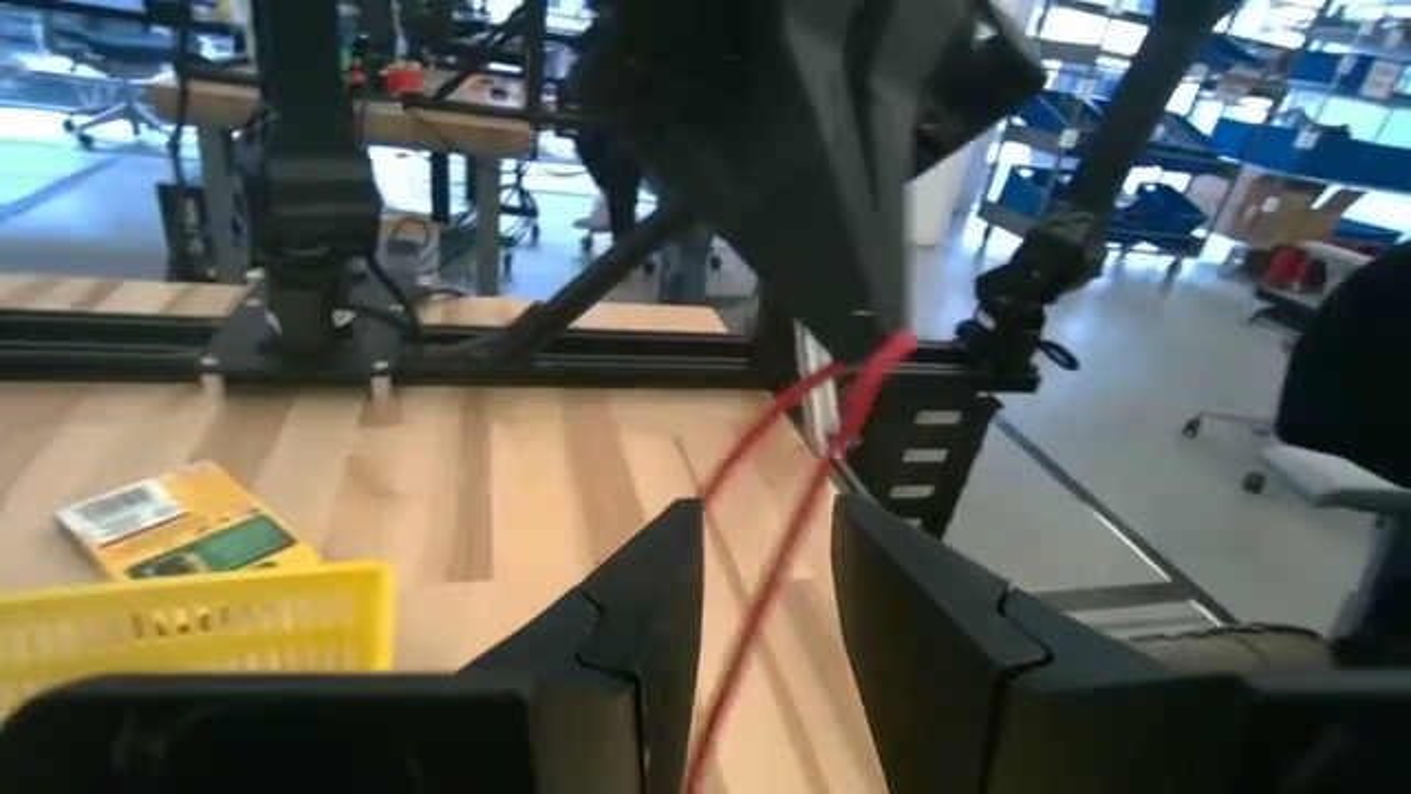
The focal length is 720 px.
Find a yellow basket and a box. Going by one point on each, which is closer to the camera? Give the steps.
Yellow basket: pixel (252, 620), depth: about 28.0 cm
Box: pixel (1282, 210), depth: about 461.1 cm
Comparison: 28.0 < 461.1
Closer to the camera: yellow basket
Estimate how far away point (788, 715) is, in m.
0.33
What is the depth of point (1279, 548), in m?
2.14
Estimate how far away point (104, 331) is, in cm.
50.9
